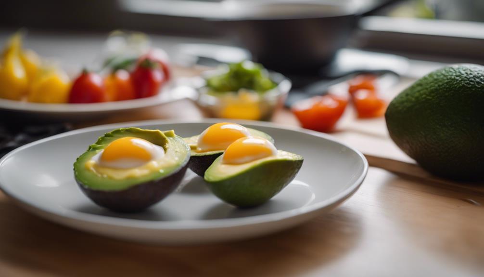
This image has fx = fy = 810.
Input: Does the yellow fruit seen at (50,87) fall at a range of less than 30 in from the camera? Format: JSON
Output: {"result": false}
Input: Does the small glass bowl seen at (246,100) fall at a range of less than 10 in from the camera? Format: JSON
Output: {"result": false}
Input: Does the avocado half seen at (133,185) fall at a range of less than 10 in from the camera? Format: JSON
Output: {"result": false}
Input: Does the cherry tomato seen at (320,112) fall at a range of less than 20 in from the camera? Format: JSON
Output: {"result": false}
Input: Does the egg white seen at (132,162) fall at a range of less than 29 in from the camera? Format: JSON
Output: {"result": true}
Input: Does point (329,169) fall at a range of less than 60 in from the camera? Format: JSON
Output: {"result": true}
